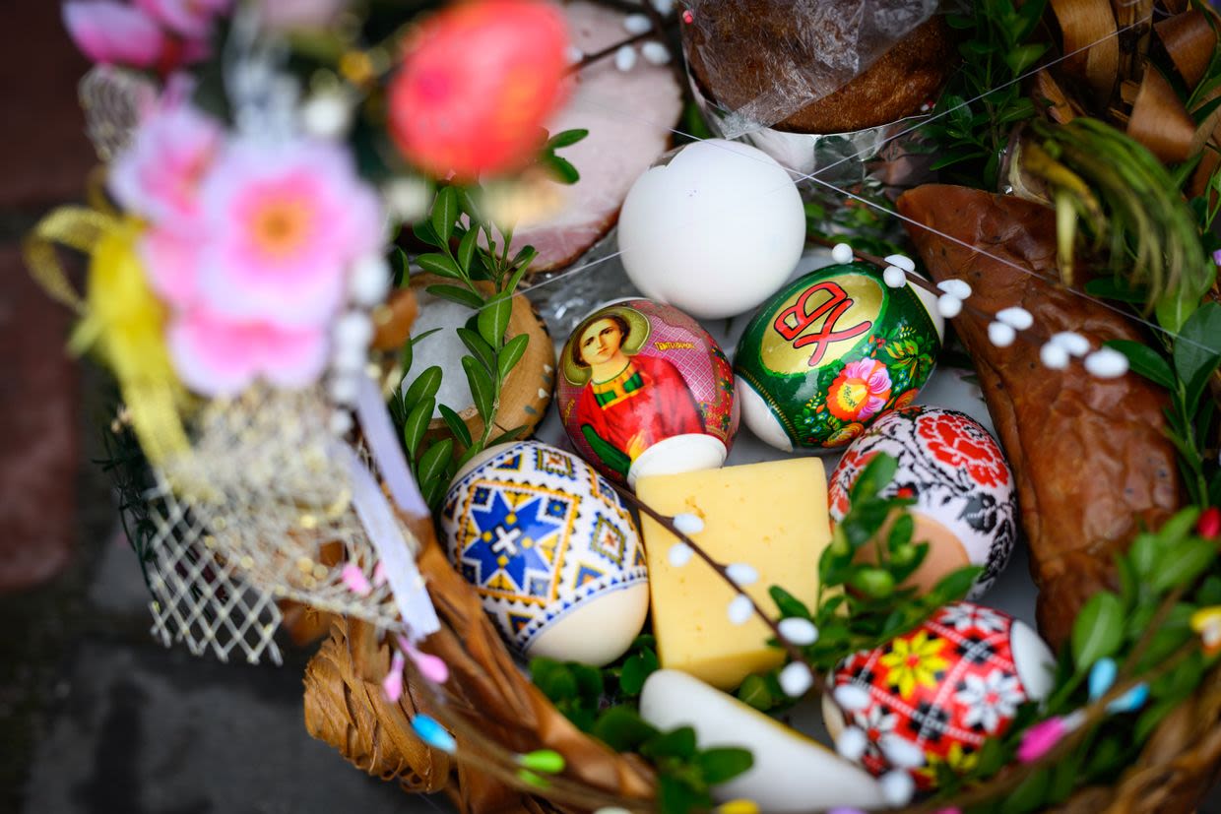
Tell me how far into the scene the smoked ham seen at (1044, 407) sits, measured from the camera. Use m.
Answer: 0.374 m or so.
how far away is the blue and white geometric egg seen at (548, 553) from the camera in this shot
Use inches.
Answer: Depth: 14.1 in.
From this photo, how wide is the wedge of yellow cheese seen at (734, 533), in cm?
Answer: Looks like 5.0 cm.
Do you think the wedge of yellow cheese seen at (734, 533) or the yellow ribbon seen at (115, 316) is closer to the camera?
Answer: Going with the yellow ribbon.
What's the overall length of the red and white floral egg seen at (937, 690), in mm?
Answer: I'd say 54 mm.
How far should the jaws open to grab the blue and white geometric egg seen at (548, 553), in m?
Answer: I'd put it at 0.043 m.
